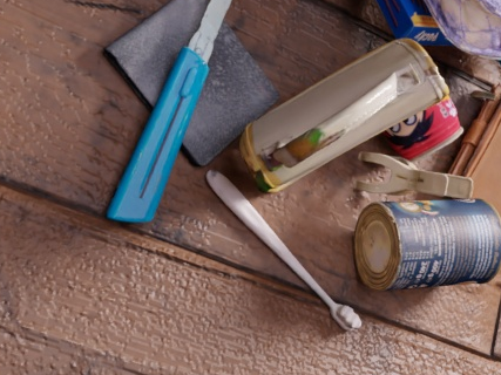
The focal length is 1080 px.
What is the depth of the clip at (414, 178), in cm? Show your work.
Opposite edges: (355, 182), (473, 193)
Actual size: about 9.9 cm
Apparent size = sqrt((473 - 355)^2 + (193 - 182)^2) = 119 px
Distance from the camera = focal length * actual size / apparent size = 1080 * 9.9 / 119 = 89.8 cm
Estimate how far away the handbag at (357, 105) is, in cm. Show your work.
Opposite edges: (246, 167), (434, 62)
Actual size: about 16.3 cm
Apparent size = sqrt((434 - 246)^2 + (167 - 62)^2) = 215 px
Distance from the camera = focal length * actual size / apparent size = 1080 * 16.3 / 215 = 81.9 cm
